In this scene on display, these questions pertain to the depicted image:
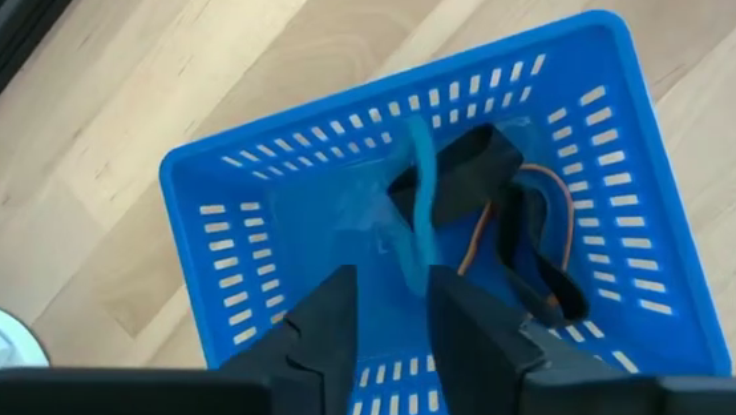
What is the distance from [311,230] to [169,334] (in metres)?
0.090

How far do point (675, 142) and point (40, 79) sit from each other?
30.1 cm

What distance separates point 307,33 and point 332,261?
105 millimetres

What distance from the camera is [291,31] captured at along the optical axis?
19.8 cm

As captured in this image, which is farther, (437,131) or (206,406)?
(437,131)

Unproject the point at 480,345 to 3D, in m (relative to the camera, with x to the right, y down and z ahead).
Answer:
(0.018, 0.022, 0.070)

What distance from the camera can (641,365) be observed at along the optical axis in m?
0.136

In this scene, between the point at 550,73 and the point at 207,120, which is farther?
the point at 207,120

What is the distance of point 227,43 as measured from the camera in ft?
0.664

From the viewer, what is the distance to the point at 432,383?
15.8 cm

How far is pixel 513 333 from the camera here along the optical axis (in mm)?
70

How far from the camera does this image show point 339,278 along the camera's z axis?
0.094m

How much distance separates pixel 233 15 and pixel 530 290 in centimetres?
18.1

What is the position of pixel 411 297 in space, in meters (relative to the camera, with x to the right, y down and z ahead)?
(0.019, 0.039, 0.188)

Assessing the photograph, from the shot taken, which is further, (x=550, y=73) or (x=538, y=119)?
(x=538, y=119)

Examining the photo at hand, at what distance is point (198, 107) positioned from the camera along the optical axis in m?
0.205

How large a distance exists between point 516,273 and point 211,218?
4.75 inches

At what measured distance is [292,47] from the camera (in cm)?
19.8

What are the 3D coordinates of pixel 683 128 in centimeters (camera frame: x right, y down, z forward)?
(12.5, -3.1, 17.5)

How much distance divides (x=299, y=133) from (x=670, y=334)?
5.29 inches

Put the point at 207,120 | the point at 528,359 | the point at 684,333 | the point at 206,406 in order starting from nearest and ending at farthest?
the point at 206,406 < the point at 528,359 < the point at 684,333 < the point at 207,120

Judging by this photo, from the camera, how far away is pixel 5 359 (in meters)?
0.207

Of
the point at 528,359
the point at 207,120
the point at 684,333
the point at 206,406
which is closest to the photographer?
the point at 206,406
